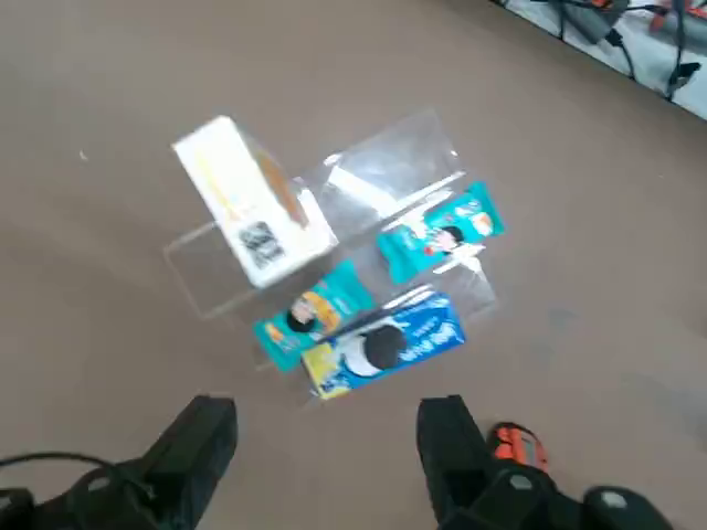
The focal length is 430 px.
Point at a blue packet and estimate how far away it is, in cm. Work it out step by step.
Position in the image: (413, 247)
Opposite edges: (386, 259), (493, 205)
Size in pixels = sqrt((493 - 386)**2 + (259 - 205)**2) = 120 px
Physical size ~ 11.9 cm
Distance = focal length * physical size / size in pixels = 430 * 11.9 / 120 = 42.6 cm
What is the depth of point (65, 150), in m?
0.552
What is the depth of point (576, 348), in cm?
56.5
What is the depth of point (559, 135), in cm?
54.3
